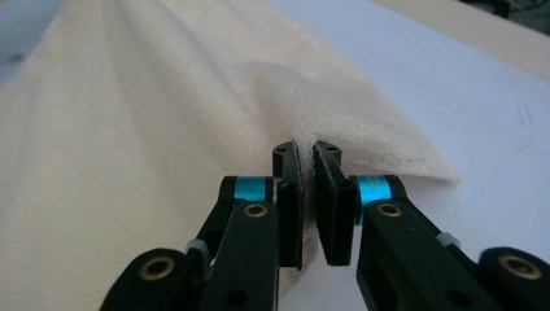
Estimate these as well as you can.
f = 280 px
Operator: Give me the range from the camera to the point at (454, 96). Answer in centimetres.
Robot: roughly 21.1 cm
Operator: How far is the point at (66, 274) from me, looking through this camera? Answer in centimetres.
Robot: roughly 17.9 cm
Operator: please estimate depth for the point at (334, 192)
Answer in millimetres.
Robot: roughly 79 mm
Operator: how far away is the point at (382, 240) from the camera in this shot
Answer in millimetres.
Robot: roughly 61 mm
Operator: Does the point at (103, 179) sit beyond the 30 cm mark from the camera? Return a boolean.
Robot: false
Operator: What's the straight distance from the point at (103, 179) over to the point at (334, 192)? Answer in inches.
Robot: roughly 7.9 in
